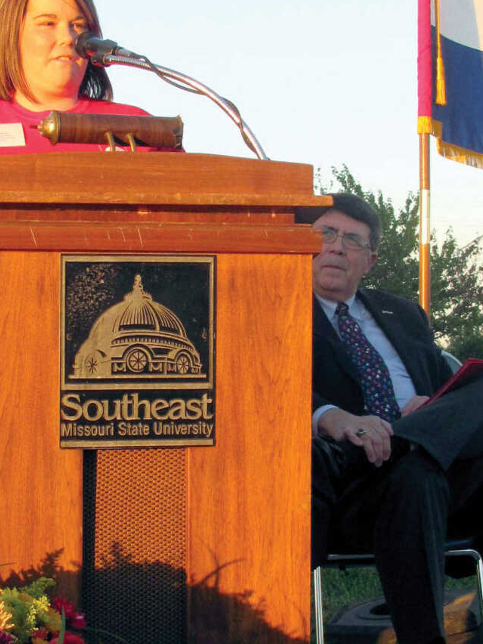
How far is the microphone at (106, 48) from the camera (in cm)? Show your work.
Edges: (76, 40), (144, 60)
Real size parallel to the image plane ≈ 16.1 cm
Apparent size = √((144 - 76)² + (60 - 40)²) = 71 px
Focal length ≈ 1240 px
Distance = focal length × real size / apparent size = 1240 × 16.1 / 71 = 281.2 cm
